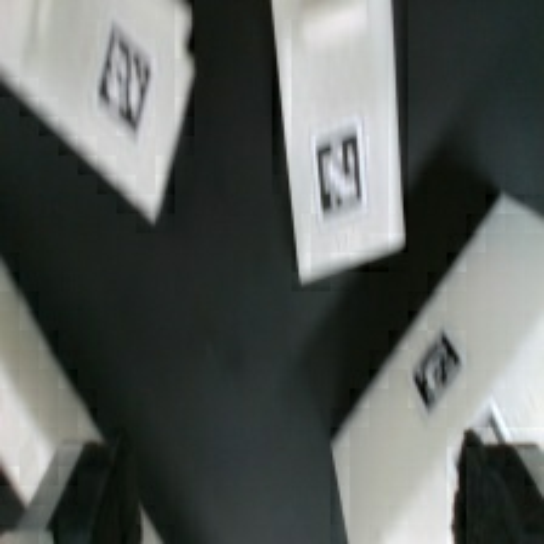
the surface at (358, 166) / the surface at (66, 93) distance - 13.9 centimeters
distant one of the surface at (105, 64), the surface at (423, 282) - the surface at (423, 282)
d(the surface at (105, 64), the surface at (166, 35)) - 2.9 centimeters
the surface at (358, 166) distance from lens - 18.8 centimeters
